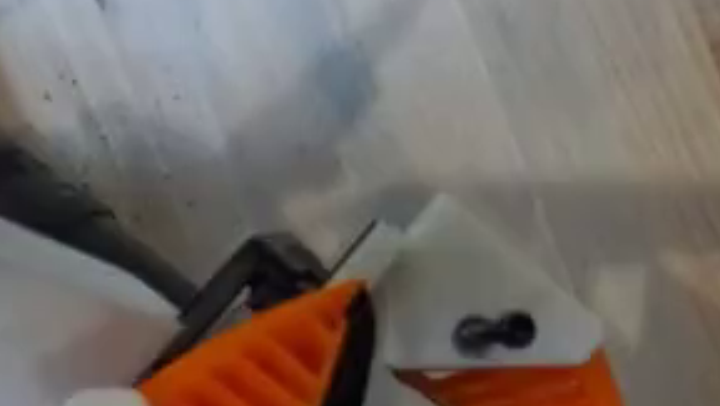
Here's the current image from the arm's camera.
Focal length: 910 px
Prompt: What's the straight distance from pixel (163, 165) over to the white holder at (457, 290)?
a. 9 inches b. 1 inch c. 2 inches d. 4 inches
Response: a.

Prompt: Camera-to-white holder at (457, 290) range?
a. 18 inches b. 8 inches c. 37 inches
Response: b.

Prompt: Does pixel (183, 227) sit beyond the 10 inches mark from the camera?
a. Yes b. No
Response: a.

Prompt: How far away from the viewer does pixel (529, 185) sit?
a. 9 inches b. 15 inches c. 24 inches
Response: b.

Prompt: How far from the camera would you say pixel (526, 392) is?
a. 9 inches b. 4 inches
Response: a.

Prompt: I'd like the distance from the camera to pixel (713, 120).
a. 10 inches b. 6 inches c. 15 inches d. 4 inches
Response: c.

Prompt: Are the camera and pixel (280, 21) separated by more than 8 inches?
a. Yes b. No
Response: a.

